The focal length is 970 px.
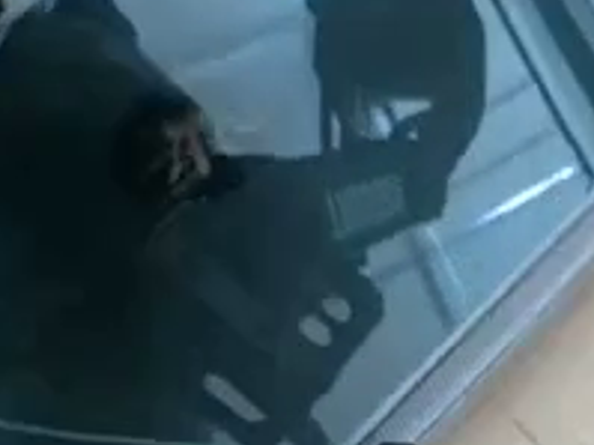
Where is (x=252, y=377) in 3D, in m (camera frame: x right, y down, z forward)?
(-0.005, 0.019, 0.117)

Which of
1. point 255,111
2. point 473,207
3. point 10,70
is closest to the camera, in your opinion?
point 473,207

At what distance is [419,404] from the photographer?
10.6 centimetres

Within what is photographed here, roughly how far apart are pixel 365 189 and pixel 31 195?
55mm

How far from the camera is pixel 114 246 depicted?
0.450 ft

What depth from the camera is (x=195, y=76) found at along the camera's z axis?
0.150 meters

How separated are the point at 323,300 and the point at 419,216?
16 mm

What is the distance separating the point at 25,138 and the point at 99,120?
14 mm

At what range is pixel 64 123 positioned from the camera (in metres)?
0.156

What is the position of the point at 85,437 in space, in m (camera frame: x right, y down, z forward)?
(-0.027, 0.027, 0.122)

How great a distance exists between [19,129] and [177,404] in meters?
0.063

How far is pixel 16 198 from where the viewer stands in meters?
0.150

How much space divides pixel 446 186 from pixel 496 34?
25 mm

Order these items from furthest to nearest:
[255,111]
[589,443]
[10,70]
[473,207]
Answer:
[10,70]
[255,111]
[473,207]
[589,443]

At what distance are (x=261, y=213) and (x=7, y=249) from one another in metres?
0.042

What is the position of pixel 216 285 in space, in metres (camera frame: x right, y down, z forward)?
(-0.011, 0.008, 0.127)

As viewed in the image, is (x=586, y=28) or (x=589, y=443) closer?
(x=589, y=443)

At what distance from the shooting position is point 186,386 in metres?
0.120

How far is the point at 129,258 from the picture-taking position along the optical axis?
0.444 feet

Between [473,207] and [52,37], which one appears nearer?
[473,207]

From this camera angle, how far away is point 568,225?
0.364 ft

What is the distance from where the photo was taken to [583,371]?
3.96 inches
